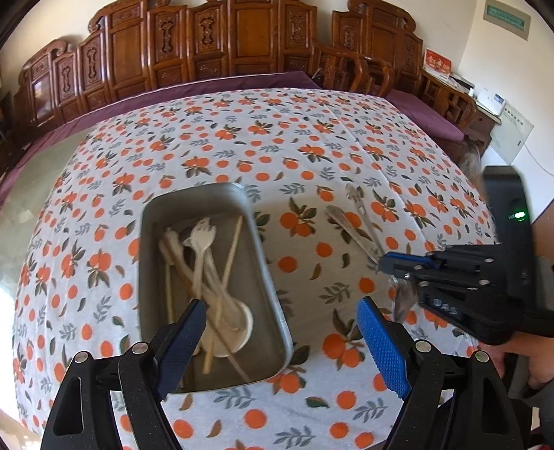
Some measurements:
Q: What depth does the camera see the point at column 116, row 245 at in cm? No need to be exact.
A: 26 cm or so.
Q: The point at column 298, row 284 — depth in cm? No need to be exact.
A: The depth is 24 cm.
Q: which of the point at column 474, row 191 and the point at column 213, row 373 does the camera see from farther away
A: The point at column 474, row 191 is further.
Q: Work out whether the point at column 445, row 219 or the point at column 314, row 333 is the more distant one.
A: The point at column 445, row 219, by depth.
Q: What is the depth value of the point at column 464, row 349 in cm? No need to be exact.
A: About 19 cm from the camera.
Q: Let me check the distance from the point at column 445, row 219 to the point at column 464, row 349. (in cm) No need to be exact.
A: About 23 cm.
